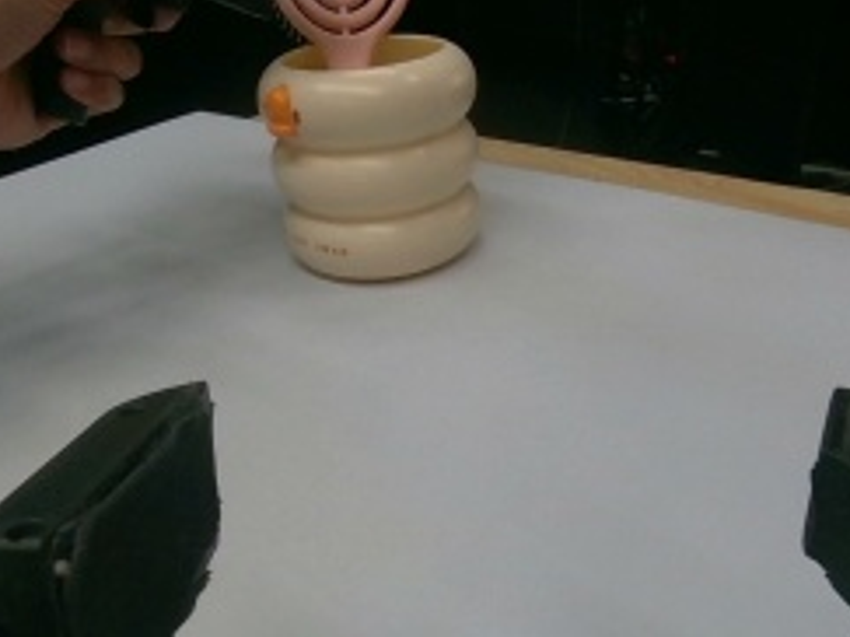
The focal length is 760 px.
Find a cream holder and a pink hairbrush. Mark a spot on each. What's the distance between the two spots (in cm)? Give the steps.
Cream holder: pixel (379, 138), depth ≈ 33.1 cm
Pink hairbrush: pixel (348, 19), depth ≈ 34.6 cm
Gap in the image plane ≈ 6.2 cm
Depth gap = 34.6 − 33.1 = 1.5 cm
Straight-line distance = √(gap in the image plane² + depth gap²) = √(6.2² + 1.5²) = 6.4 cm
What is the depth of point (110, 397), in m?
0.311
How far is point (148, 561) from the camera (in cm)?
7.6
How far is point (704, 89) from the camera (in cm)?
177.1
